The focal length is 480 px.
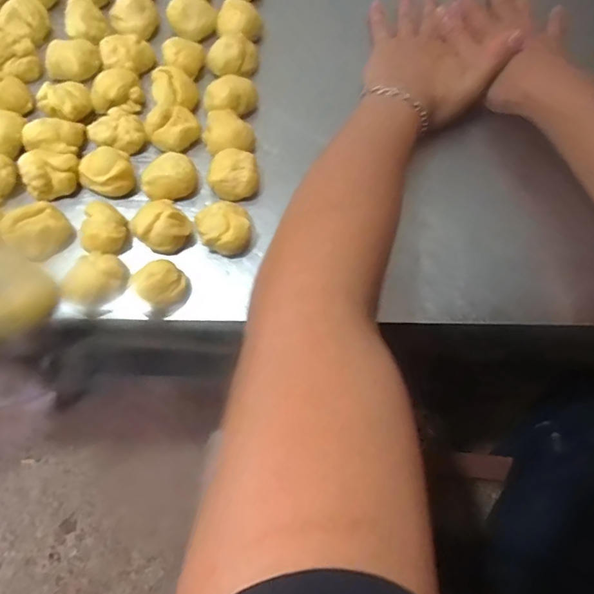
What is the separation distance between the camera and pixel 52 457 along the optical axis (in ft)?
3.495

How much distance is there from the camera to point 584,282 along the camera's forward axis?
413mm

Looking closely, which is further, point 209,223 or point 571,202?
point 571,202

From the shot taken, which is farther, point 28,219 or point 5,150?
point 5,150

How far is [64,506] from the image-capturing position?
3.386 feet

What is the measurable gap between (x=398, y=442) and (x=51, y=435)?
3.550 feet

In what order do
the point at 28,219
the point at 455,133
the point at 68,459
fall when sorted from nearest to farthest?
the point at 28,219 → the point at 455,133 → the point at 68,459

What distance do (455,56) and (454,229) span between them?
173 mm

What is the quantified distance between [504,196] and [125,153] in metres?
0.343

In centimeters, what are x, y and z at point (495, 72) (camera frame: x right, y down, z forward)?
(18.1, -20.5, 43.8)

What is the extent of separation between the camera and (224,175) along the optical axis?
407 mm

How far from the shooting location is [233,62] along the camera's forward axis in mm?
466

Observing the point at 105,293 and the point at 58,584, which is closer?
the point at 105,293

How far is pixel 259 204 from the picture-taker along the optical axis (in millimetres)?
425

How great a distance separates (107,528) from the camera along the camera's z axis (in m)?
1.018

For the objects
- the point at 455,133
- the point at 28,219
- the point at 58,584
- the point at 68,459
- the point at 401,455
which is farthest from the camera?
the point at 68,459

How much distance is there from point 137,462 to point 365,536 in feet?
3.335

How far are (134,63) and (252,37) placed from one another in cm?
12.1

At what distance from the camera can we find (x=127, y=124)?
426 millimetres

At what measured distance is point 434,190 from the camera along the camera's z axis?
44.6 centimetres

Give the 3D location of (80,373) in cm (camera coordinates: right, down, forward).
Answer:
(-48.4, 17.3, 107.8)

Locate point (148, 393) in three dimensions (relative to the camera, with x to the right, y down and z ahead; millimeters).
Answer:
(-337, 220, 1093)

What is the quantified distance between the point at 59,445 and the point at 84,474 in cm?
8.7
